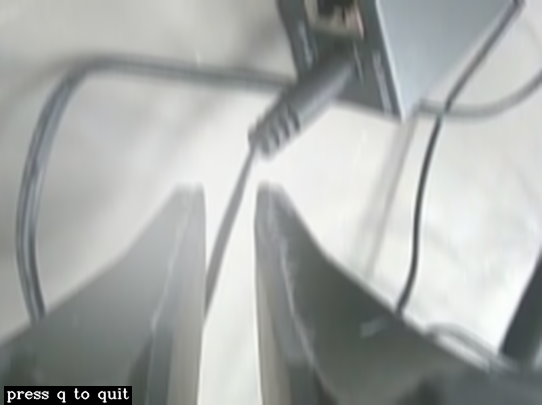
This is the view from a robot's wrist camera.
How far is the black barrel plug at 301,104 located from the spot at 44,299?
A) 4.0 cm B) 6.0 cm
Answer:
B
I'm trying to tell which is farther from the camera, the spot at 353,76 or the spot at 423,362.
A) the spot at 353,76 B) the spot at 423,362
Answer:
A
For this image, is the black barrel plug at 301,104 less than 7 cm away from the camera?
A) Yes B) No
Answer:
B
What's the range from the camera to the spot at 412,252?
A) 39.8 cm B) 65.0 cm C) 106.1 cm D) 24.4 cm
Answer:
D
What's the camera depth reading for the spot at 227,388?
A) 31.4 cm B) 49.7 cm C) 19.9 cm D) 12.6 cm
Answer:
C
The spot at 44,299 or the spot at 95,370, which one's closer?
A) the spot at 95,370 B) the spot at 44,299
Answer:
A
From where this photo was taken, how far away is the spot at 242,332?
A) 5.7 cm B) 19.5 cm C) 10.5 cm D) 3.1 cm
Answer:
B
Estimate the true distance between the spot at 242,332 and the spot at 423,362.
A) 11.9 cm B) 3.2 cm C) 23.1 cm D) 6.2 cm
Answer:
A
